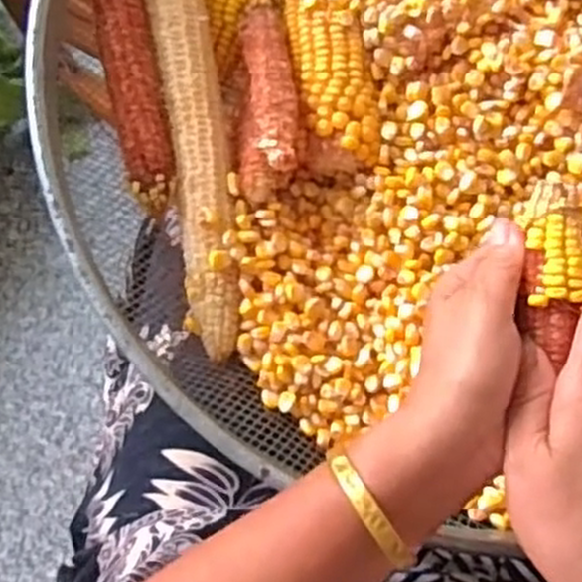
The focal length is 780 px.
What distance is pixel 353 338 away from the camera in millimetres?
424

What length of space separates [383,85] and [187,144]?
0.12 meters

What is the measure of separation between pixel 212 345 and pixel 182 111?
0.13 metres

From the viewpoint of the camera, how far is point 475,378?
12.39 inches

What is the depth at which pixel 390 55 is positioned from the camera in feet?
1.48

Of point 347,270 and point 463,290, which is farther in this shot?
point 347,270

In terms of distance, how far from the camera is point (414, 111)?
0.45 meters

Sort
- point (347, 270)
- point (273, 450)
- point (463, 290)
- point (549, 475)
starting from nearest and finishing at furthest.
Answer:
point (549, 475) < point (463, 290) < point (273, 450) < point (347, 270)

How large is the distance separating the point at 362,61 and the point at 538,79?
0.10 m

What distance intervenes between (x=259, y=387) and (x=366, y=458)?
0.11 m

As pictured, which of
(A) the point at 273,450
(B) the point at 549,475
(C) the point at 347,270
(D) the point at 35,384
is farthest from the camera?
(D) the point at 35,384

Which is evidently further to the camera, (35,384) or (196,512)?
(35,384)

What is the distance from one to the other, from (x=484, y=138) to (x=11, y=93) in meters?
0.61

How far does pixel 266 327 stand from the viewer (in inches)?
16.50

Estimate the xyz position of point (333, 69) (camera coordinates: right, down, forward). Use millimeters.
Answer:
(24, -127, 445)

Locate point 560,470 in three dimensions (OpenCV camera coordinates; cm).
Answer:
(10.7, 7.1, 30.3)

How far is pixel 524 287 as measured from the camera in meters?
0.35

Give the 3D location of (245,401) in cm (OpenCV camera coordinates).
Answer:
(-2.4, 5.9, 41.3)

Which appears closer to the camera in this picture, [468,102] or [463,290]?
[463,290]

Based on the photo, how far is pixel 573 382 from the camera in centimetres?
31.7

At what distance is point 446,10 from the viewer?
0.45 meters

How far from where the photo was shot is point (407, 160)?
0.45 m

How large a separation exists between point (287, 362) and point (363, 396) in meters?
0.04
